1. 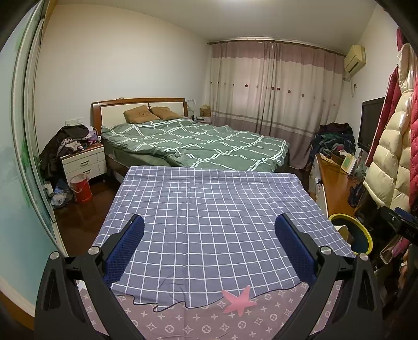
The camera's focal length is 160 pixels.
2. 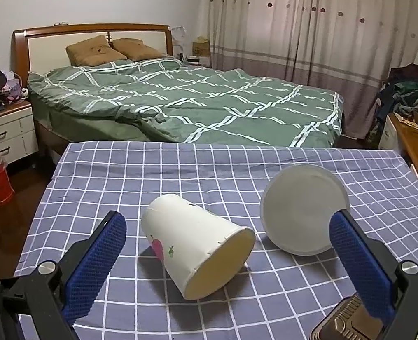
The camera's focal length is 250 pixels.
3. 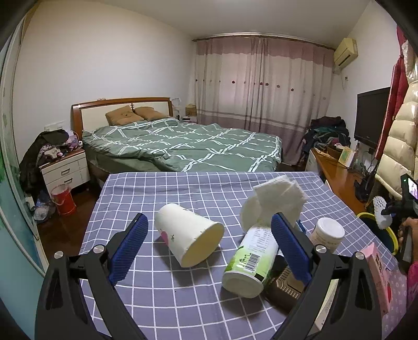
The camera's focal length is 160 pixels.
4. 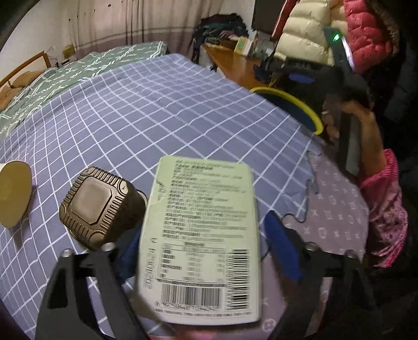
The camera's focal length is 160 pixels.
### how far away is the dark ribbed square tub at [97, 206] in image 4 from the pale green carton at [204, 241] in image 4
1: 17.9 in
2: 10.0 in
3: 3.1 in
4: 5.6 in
3

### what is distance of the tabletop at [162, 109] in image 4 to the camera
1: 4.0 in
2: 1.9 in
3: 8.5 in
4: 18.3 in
3

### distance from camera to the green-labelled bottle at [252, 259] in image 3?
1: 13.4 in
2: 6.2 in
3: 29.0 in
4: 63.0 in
2

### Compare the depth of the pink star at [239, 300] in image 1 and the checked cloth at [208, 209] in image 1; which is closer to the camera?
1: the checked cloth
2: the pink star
2

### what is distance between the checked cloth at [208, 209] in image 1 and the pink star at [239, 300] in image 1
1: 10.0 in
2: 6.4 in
1

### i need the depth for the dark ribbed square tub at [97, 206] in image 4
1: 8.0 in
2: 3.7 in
2

